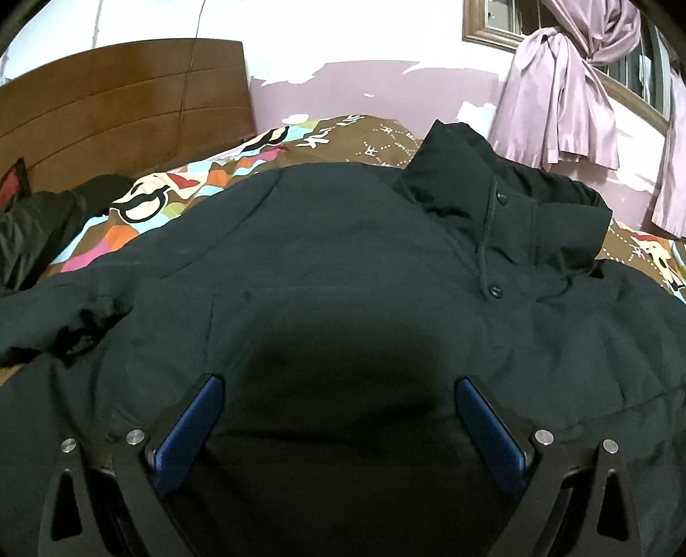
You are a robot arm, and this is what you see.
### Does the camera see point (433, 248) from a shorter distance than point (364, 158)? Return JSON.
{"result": true}

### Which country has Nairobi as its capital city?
Nairobi is the capital of Kenya.

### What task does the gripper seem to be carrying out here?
It seems to be handling or getting ready to fold a garment laid out on a bed.

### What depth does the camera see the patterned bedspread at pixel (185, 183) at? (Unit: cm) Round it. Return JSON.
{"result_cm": 51}

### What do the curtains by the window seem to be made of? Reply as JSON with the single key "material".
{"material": "fabric"}

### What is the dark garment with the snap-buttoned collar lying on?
It is lying on a colourful patterned bedspread.

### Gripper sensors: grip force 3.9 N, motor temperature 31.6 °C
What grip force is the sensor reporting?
The reported grip force is 3.9 N.

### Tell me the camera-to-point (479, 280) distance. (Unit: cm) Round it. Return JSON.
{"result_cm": 17}

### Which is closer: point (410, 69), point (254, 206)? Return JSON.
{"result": "point (254, 206)"}

